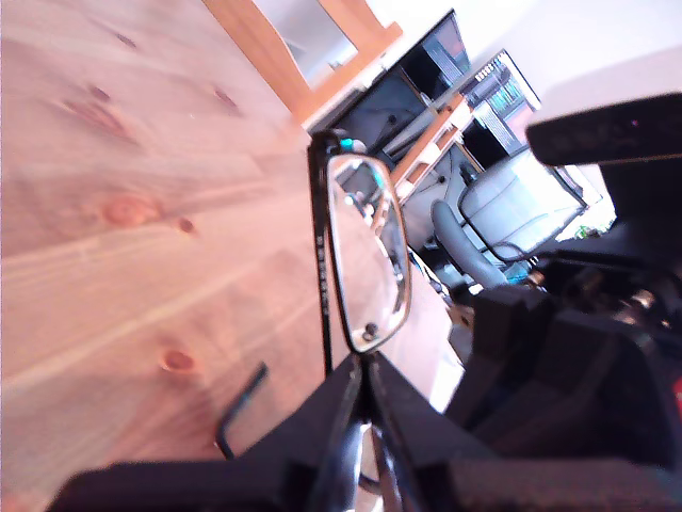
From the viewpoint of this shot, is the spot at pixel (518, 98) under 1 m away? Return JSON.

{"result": false}

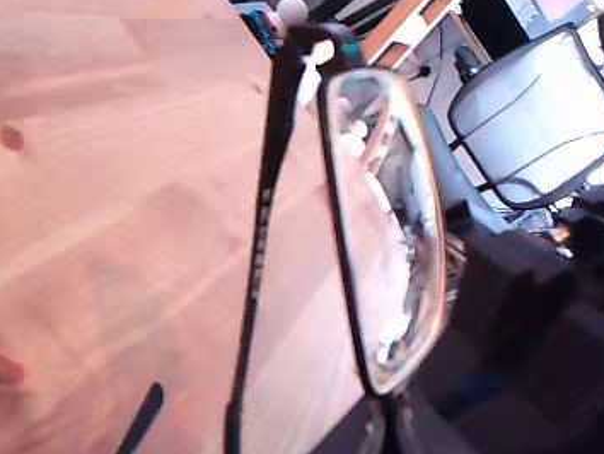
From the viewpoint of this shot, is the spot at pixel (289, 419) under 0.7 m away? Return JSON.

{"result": true}

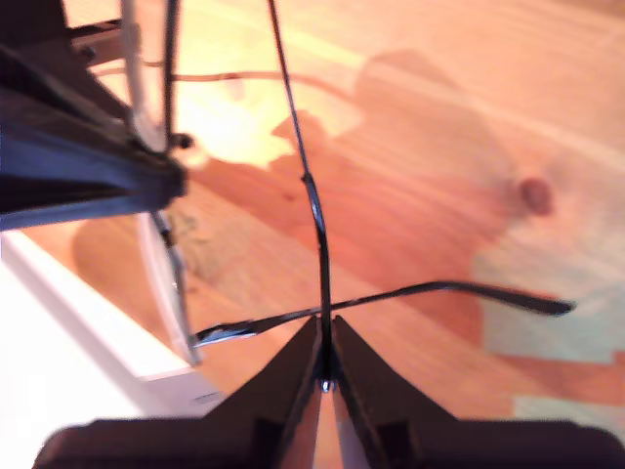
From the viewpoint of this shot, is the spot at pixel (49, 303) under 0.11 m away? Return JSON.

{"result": false}

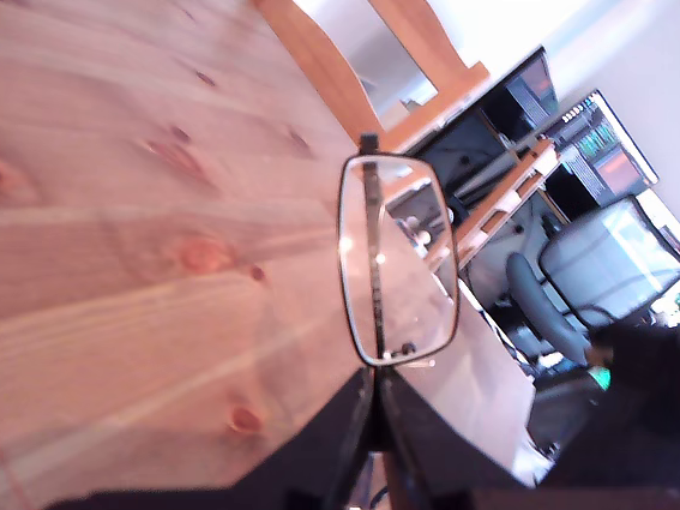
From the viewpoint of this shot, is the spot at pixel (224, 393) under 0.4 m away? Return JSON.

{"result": true}

